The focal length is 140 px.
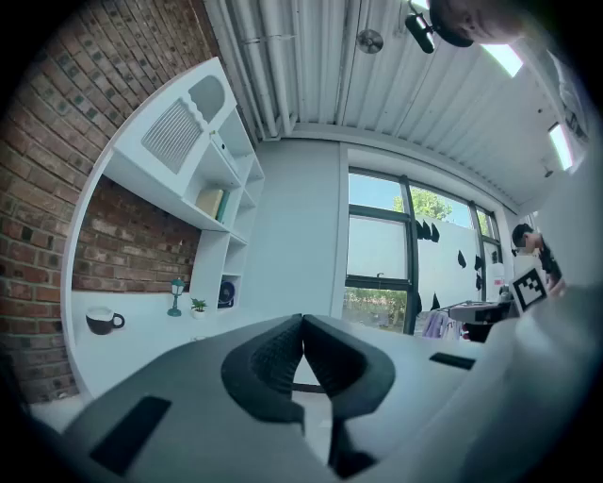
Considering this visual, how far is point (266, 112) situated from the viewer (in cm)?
112.3

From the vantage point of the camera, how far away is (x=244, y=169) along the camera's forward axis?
0.942 meters

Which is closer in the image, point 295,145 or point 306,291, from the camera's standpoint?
point 306,291

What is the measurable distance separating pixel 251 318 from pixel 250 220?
29.93 inches

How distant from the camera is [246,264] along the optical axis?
47.76 inches

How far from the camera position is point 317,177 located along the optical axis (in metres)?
1.463

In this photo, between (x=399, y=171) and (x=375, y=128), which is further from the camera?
(x=399, y=171)

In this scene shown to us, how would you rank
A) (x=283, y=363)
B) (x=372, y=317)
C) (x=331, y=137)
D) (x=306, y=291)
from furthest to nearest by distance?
(x=331, y=137)
(x=372, y=317)
(x=306, y=291)
(x=283, y=363)

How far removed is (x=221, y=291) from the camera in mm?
851

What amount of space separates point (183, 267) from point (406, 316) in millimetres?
2296

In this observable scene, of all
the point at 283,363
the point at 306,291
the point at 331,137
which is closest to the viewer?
the point at 283,363

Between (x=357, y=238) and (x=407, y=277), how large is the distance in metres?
0.808

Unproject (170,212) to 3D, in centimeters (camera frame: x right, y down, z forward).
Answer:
(-69.3, -16.1, 59.0)

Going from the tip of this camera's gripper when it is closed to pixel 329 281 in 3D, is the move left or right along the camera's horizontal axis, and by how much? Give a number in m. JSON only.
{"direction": "right", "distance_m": 0.232}

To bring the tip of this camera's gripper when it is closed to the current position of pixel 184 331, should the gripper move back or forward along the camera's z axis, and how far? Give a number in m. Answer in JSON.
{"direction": "forward", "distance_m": 0.322}

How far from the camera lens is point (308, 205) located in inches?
53.95

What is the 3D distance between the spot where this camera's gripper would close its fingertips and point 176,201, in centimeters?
66.1

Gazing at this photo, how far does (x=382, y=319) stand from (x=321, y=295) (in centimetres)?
91.4

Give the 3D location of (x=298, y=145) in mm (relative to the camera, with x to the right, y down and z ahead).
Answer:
(-38, -1240, 1609)

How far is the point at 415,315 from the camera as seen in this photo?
1337 mm

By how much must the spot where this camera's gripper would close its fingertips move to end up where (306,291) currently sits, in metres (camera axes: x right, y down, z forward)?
(0.038, 0.350, 1.053)

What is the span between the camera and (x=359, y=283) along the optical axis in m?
1.457

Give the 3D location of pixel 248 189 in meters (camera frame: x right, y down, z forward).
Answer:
(-0.491, -0.501, 1.232)

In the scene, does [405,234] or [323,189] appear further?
[405,234]

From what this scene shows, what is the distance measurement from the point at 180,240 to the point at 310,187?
1.239 meters

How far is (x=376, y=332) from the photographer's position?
7.2 centimetres

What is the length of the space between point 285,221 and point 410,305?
1.749m
